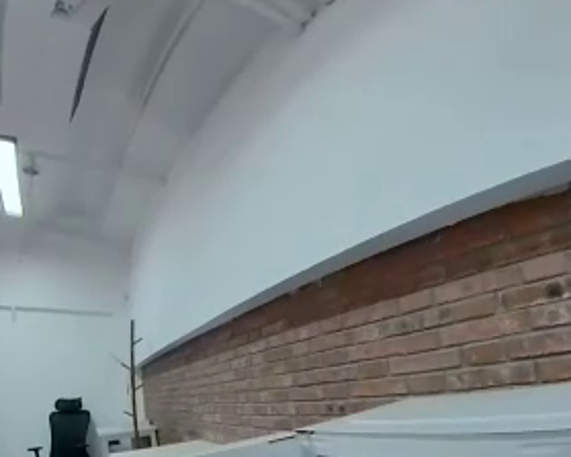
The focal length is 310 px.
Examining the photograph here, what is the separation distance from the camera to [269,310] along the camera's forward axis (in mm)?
1424

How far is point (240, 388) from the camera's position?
1.529m

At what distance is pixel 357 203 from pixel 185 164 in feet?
7.163

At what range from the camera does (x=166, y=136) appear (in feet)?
9.687

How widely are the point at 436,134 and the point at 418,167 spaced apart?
0.097 meters

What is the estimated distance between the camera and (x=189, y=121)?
2.812 meters

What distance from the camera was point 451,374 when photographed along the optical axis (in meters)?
0.640

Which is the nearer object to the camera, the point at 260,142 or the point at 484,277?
the point at 484,277

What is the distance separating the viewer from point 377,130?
0.934 meters

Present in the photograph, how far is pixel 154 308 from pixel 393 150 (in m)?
2.575

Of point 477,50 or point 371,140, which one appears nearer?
point 477,50

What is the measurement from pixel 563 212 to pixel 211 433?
2.143 m

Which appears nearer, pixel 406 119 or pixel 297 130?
pixel 406 119

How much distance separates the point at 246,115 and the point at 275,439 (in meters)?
1.787

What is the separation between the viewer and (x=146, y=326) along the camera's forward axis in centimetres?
304.0

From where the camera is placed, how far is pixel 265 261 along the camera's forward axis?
127.8 centimetres

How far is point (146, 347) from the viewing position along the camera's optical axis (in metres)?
2.963

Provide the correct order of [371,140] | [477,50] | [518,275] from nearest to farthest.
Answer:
[518,275]
[477,50]
[371,140]

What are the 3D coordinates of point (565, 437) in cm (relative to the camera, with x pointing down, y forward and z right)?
(13.8, 11.9, 18.6)

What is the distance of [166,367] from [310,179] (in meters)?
2.397

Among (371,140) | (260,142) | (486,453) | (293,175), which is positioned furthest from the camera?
(260,142)

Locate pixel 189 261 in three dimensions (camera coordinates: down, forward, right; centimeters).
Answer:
(18.8, 210.6, -61.3)

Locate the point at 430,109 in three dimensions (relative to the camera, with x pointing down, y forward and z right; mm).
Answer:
(-338, 788, 356)
